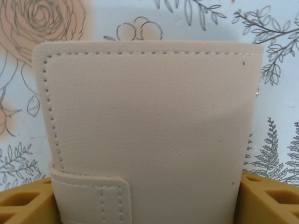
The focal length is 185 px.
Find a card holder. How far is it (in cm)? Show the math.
Position in the image: (149, 121)
Opposite edges: (47, 132), (249, 132)
Size in pixels = 249 - 47 = 202 px
True size ≈ 6.7 cm
Distance = focal length * true size / size in pixels = 185 * 6.7 / 202 = 6.1 cm
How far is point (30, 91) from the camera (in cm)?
8.6
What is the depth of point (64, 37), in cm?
7.9
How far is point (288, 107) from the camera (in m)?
0.084
